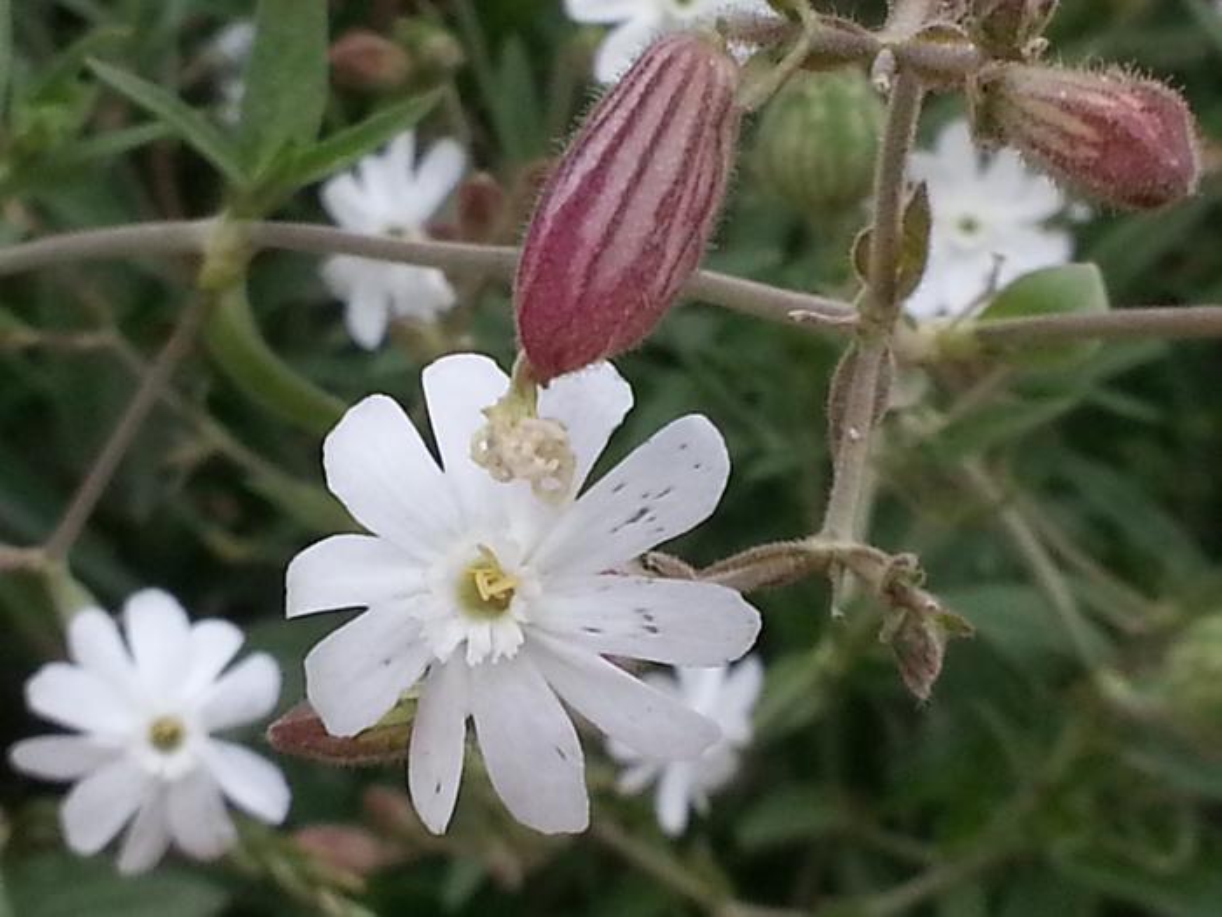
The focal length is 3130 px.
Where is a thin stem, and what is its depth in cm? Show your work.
Pixel: (123, 434)
Endpoints: (53, 559), (203, 301)
Size in pixels = sqrt((203 - 53)**2 + (559 - 301)**2) = 298 px
Actual size ~ 2.1 cm
Distance = focal length * actual size / size in pixels = 3130 * 2.1 / 298 = 22.1 cm
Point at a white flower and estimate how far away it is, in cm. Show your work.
Pixel: (512, 592)
Endpoints: (323, 453), (714, 739)
Size in pixels = sqrt((714 - 323)**2 + (739 - 453)**2) = 484 px
Actual size ~ 2.7 cm
Distance = focal length * actual size / size in pixels = 3130 * 2.7 / 484 = 17.5 cm
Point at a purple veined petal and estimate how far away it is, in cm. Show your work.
Pixel: (650, 619)
Endpoints: (540, 606), (758, 629)
Size in pixels = sqrt((758 - 540)**2 + (629 - 606)**2) = 219 px
Actual size ~ 1.2 cm
Distance = focal length * actual size / size in pixels = 3130 * 1.2 / 219 = 17.2 cm
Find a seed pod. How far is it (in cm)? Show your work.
Pixel: (629, 208)
Endpoints: (542, 379), (713, 37)
Size in pixels = sqrt((713 - 542)**2 + (379 - 37)**2) = 382 px
Actual size ~ 2.1 cm
Distance = focal length * actual size / size in pixels = 3130 * 2.1 / 382 = 17.2 cm
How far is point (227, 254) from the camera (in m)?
0.210
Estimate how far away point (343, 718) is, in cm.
17.1
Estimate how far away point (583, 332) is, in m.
0.164
